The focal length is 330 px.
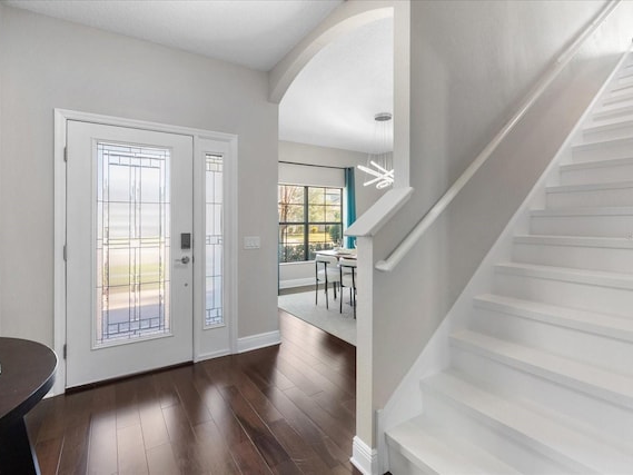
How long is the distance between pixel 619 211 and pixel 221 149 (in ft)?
9.56

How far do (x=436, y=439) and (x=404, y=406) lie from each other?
21 cm

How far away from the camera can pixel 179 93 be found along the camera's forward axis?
282 centimetres

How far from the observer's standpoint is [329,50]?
305 cm

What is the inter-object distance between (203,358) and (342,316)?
1.99 m

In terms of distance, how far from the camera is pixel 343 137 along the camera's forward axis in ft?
20.1

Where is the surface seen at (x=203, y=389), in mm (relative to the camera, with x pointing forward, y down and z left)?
(2427, 1125, 838)

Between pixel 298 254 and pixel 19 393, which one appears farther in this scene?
pixel 298 254

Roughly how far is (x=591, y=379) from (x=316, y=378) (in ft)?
5.80

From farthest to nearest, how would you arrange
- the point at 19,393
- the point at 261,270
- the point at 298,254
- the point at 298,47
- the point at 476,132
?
the point at 298,254 → the point at 261,270 → the point at 298,47 → the point at 476,132 → the point at 19,393

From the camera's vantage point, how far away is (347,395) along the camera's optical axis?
93.7 inches

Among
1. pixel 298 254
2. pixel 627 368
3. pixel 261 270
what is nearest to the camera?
pixel 627 368

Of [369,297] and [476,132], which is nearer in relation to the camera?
[369,297]

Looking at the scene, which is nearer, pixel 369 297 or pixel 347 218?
pixel 369 297

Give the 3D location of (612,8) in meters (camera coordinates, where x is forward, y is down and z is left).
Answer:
(3.06, -2.09, -2.70)

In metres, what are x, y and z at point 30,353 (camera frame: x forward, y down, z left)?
(1.17, 0.41, 1.02)

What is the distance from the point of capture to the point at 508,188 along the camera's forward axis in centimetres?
225

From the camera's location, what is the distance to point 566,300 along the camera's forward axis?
1.81m

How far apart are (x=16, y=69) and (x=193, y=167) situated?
1276 millimetres

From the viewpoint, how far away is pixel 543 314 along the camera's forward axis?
1702 mm

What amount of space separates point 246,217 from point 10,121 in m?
1.79

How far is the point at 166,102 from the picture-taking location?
2.75m

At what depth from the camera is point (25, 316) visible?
2278 millimetres
